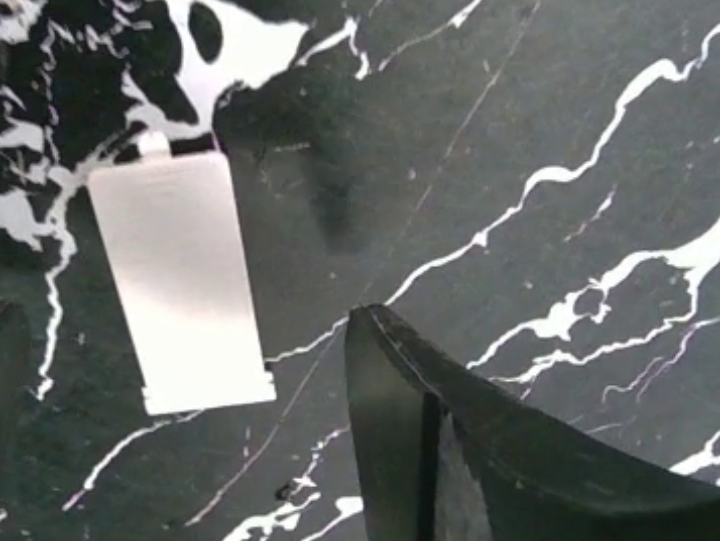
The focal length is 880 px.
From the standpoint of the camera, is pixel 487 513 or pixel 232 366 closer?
pixel 487 513

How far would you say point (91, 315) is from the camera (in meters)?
0.163

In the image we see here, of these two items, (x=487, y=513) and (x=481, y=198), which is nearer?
(x=487, y=513)

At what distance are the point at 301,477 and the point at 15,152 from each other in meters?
0.104

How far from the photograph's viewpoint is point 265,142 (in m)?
0.144

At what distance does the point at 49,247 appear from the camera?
151 millimetres

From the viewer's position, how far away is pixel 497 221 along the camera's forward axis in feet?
0.537

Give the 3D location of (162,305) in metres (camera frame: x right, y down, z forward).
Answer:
(-0.038, 0.007, 0.164)

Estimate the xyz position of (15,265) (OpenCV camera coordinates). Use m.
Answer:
(-0.063, -0.001, 0.153)

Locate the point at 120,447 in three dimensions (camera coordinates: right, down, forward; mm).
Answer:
(-53, 39, 189)

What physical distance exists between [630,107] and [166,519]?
0.138 m

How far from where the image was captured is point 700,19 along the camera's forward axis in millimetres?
143

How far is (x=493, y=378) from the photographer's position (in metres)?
0.192

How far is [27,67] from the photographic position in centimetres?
12.8

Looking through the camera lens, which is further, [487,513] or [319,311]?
[319,311]

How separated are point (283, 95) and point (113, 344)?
0.209ft

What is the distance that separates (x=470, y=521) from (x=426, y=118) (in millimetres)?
84

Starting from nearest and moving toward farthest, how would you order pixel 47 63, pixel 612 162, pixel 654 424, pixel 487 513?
pixel 487 513 < pixel 47 63 < pixel 612 162 < pixel 654 424

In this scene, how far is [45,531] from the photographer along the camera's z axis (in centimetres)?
20.6

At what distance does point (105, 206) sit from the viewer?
0.147m

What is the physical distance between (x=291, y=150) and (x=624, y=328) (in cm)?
8.2

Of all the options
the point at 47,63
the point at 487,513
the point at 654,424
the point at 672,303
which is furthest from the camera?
the point at 654,424

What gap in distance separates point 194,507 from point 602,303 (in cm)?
10.3
